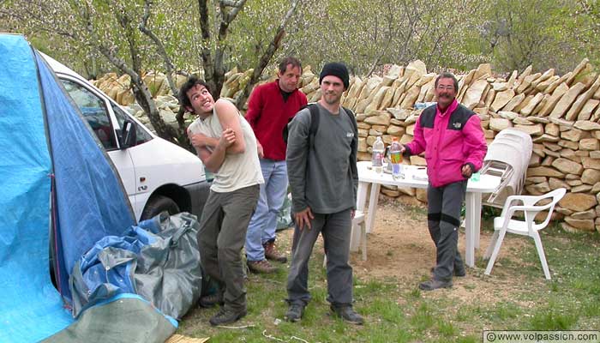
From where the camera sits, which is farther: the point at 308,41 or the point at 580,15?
the point at 308,41

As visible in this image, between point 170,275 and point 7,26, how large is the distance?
6240 mm

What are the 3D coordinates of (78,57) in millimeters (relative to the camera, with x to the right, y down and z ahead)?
(-3501, -1794, 9359)

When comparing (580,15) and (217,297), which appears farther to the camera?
(580,15)

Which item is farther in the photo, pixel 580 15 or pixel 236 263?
pixel 580 15

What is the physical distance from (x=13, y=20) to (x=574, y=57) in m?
13.8

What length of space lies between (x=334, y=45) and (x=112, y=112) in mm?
9512

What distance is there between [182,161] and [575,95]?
4702mm

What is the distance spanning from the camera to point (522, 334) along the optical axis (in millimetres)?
4027

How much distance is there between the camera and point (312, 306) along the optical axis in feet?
14.6

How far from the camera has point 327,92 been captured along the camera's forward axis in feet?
12.9

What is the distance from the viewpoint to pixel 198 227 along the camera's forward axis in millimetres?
4586

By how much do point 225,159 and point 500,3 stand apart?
14364 millimetres

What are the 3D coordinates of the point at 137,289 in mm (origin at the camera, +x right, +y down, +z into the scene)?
(-1076, 781, 3924)

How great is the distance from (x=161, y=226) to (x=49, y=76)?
1.36 meters

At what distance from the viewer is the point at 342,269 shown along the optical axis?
4.14 meters

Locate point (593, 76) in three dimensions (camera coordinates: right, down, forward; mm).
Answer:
(3546, -1144, 7156)

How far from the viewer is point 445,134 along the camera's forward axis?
16.1ft

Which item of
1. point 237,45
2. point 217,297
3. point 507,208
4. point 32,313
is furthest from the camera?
point 237,45

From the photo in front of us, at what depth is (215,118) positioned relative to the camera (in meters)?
3.99

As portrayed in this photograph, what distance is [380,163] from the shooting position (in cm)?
597

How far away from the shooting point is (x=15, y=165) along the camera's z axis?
12.9 ft

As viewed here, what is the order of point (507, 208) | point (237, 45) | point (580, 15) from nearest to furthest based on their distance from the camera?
point (507, 208), point (580, 15), point (237, 45)
